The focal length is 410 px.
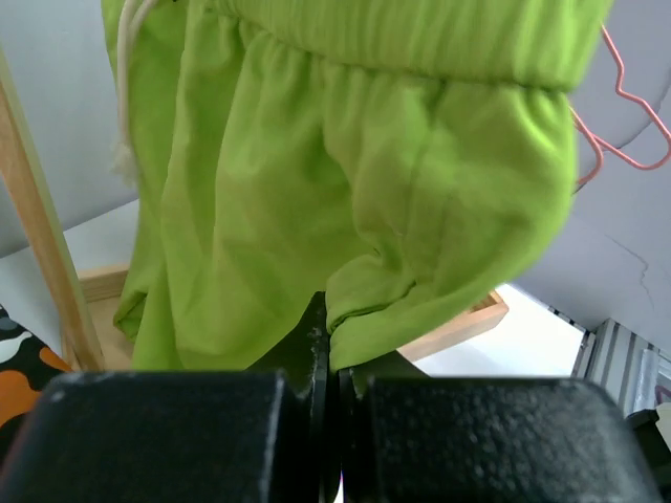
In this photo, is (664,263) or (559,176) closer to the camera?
(559,176)

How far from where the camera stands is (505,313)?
61.6 cm

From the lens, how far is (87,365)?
40.0cm

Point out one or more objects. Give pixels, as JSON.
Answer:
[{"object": "lime green shorts", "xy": [367, 178]}]

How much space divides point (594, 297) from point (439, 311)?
764 mm

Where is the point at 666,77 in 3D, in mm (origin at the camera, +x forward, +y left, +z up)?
(487, -405, 212)

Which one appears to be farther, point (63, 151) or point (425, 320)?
point (63, 151)

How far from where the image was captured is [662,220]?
59.4cm

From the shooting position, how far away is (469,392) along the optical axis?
1.27 inches

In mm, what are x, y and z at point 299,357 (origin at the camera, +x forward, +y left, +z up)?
(87, 8, -23)

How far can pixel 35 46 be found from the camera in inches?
17.33

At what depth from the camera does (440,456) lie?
2.9cm

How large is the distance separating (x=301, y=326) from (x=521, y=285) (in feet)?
2.51

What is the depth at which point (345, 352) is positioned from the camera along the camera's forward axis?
0.09 metres

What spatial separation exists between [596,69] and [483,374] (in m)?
0.45

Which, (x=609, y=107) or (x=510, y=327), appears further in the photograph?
(x=510, y=327)

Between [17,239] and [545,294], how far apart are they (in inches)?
33.59

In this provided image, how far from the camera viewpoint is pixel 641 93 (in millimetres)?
513
